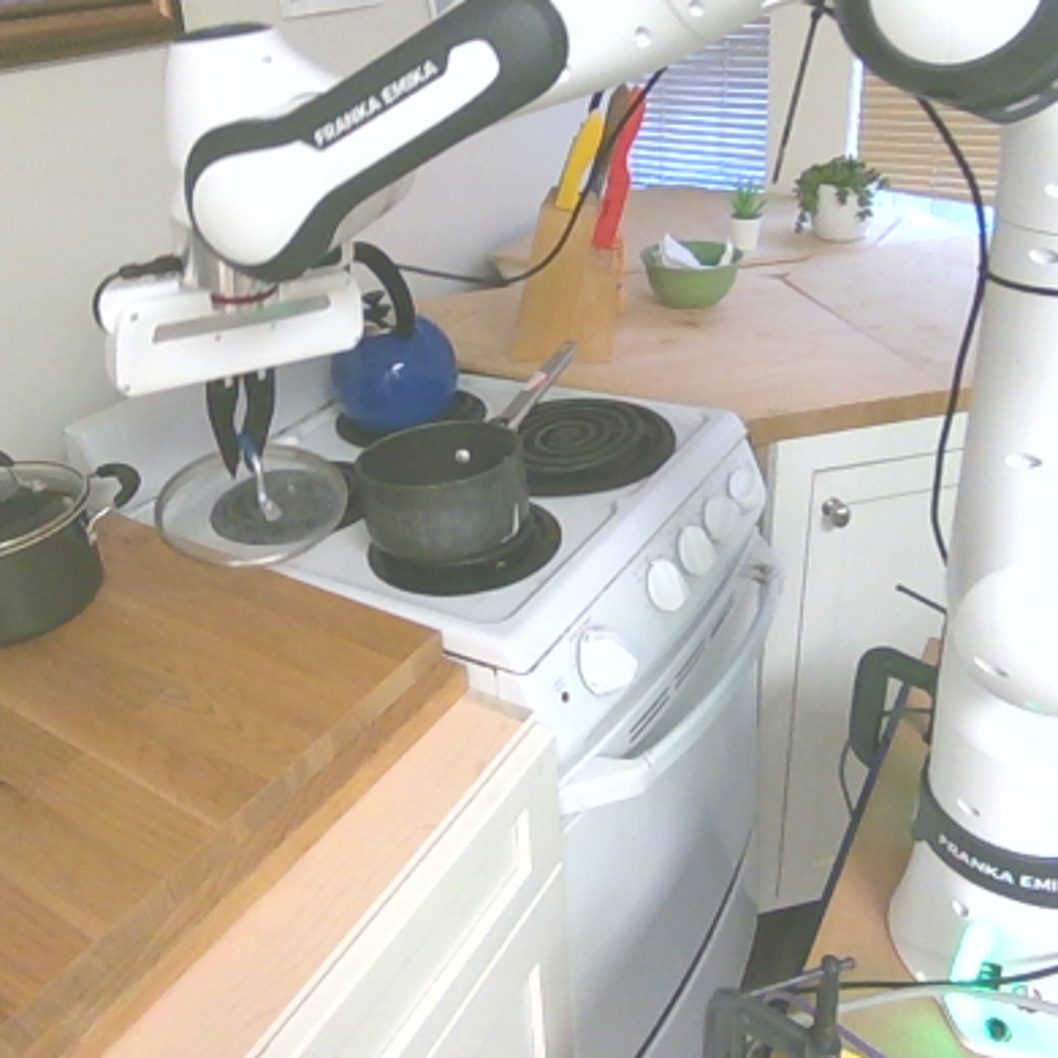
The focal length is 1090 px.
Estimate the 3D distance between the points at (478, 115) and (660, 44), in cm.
10.7
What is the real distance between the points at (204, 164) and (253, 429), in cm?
28.8
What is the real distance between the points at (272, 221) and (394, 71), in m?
0.113
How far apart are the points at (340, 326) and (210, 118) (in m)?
0.208
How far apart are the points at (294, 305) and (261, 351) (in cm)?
4.4
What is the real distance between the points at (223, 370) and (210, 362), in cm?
1.4
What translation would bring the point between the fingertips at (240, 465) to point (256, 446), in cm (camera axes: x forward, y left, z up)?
-1.4, -1.6, 1.6
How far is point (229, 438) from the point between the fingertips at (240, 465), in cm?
3.9
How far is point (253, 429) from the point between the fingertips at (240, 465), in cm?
4.0
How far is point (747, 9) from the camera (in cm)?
57.4
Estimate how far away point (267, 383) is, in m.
0.867
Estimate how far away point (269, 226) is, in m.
0.638
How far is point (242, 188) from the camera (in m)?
0.632
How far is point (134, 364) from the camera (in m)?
0.792
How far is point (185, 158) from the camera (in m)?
0.741
